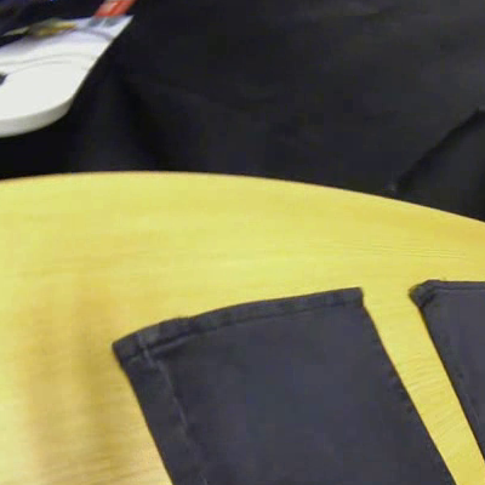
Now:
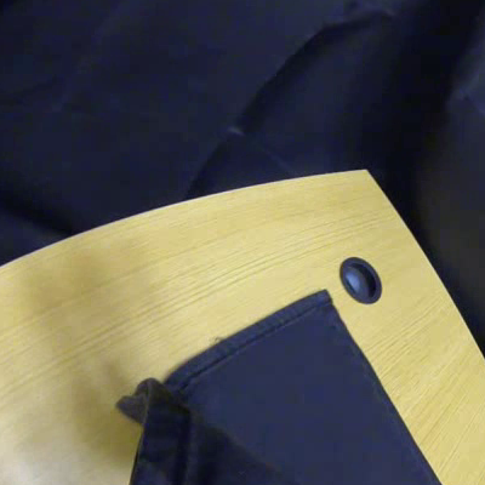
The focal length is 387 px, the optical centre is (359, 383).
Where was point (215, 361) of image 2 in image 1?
[444, 289]
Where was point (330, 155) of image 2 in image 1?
[469, 211]
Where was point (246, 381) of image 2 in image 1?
[460, 309]
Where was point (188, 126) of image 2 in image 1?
[362, 173]
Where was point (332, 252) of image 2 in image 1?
out of view
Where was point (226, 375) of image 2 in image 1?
[449, 299]
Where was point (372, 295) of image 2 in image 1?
out of view
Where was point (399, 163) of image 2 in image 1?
out of view
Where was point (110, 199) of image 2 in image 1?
hidden
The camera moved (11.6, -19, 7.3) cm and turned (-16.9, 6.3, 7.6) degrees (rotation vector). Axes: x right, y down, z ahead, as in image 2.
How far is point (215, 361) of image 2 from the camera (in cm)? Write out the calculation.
In image 1: (444, 289)
Lens distortion: too large to triangulate
Depth ~ 23.8 cm
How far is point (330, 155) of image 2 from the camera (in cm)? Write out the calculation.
In image 1: (469, 211)
Lens distortion: too large to triangulate
Depth ~ 45.1 cm
